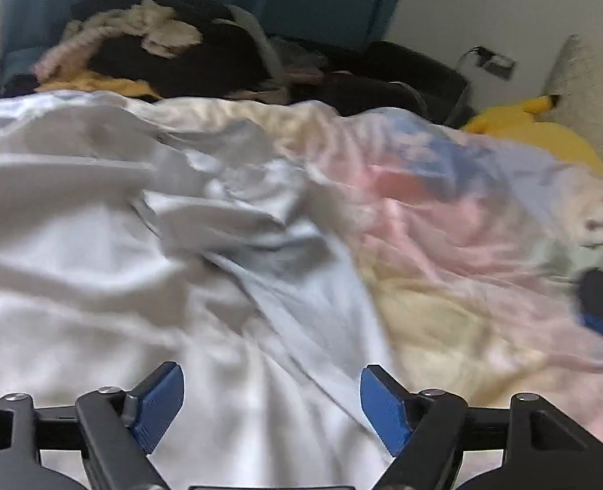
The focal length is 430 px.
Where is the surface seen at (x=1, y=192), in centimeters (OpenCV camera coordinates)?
(-23.8, -4.6, 27.9)

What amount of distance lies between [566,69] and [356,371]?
1.335 meters

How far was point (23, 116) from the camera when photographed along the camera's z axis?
0.423 meters

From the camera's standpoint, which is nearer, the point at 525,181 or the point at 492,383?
the point at 492,383

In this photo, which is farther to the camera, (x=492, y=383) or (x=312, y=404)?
(x=492, y=383)

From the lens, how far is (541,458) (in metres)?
0.064

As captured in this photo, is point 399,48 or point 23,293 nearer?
point 23,293

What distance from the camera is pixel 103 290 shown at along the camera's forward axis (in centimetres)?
24.6

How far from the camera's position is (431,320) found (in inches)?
14.66

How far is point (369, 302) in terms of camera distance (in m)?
0.346

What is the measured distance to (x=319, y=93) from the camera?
122.4 centimetres

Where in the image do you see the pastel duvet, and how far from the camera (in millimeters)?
(476, 242), 557 millimeters

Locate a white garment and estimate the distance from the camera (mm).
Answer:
(60,253), 272 mm

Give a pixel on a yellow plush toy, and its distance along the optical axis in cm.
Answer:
[533, 128], 89.1 cm

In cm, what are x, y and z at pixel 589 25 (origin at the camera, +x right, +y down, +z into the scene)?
(99.0, -76.0, 106.6)

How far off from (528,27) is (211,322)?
1606mm

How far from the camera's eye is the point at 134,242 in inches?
12.43

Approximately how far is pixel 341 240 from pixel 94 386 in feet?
0.919

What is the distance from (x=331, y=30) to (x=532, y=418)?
196.2 centimetres

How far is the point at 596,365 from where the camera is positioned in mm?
398
